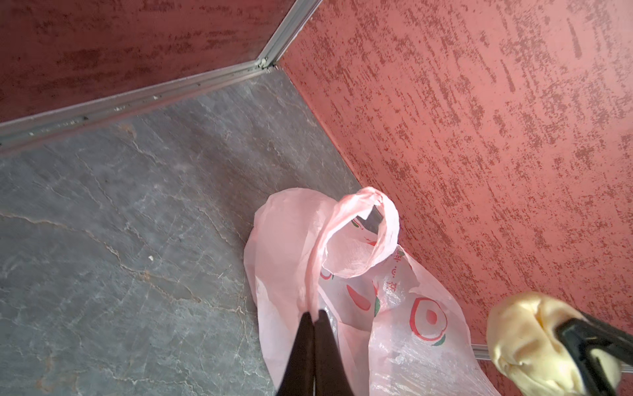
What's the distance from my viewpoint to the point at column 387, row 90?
53.1 cm.
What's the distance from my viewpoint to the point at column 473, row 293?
73.4 cm.
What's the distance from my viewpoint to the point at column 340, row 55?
53.7 cm.
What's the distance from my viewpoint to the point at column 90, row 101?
31.9 cm.
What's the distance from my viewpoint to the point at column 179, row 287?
28.1 cm.
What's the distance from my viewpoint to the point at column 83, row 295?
22.3 cm.
